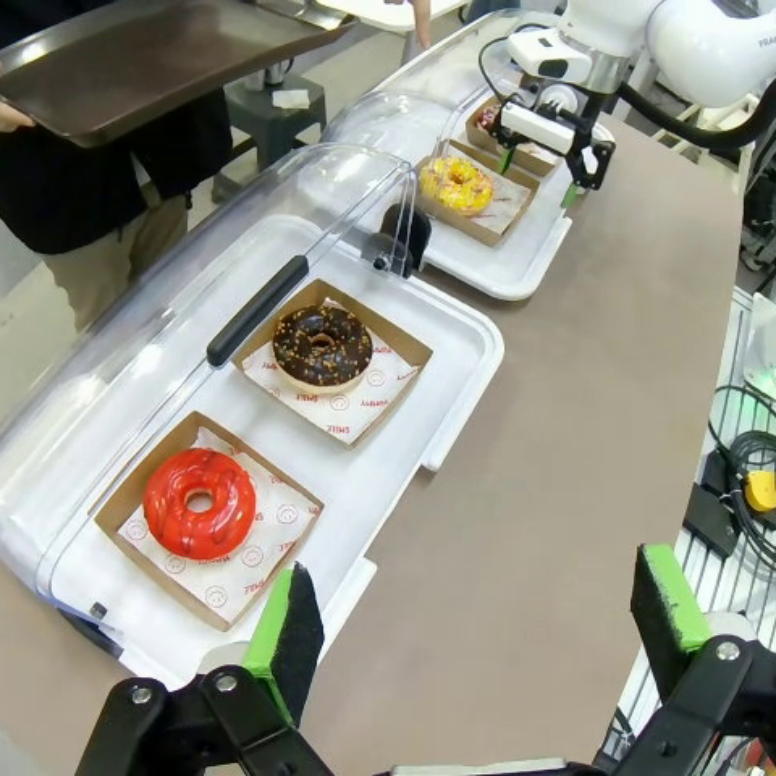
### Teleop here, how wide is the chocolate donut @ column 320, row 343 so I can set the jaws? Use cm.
Around 9.1 centimetres across.

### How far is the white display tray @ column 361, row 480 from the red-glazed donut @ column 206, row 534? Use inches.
5.6 inches or so.

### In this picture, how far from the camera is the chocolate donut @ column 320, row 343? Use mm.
Roughly 529 millimetres.

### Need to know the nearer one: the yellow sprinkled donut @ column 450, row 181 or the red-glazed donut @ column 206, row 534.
The red-glazed donut, I think.

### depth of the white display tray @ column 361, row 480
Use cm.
Close to 50.2 centimetres.

